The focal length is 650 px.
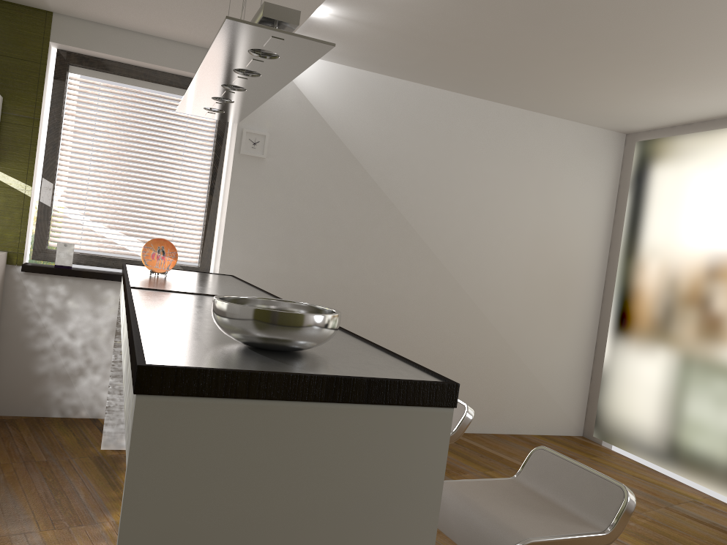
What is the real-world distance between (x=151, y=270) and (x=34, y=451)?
4.59 feet

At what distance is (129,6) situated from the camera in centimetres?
390

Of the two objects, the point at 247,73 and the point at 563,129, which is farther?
the point at 563,129

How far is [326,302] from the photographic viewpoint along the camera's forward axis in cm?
492

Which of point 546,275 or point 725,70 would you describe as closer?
point 725,70

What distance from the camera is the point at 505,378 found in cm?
555

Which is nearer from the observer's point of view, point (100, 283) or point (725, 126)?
point (100, 283)

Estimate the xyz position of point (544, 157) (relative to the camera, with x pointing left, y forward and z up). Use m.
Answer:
(-1.54, 5.52, 0.98)

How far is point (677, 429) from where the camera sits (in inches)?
193

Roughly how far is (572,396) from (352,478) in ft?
16.1

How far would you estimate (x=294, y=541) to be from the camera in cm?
130

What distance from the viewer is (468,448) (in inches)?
197

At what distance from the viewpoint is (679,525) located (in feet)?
12.9

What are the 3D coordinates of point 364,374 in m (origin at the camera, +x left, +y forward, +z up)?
(0.00, 1.39, -0.22)

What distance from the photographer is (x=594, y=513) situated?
5.83 feet

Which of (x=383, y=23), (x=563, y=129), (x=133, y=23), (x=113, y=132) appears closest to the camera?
(x=383, y=23)

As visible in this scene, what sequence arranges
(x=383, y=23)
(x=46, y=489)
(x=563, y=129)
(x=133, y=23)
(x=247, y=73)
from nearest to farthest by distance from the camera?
(x=247, y=73)
(x=46, y=489)
(x=383, y=23)
(x=133, y=23)
(x=563, y=129)

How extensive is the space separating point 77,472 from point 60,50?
2774 millimetres

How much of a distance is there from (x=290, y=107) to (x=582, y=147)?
2.61 meters

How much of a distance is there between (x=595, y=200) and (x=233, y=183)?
10.5 feet

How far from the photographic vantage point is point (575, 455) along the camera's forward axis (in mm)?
5205

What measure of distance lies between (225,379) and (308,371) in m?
0.19

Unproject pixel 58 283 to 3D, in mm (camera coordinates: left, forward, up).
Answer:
(2043, 4365, -74)
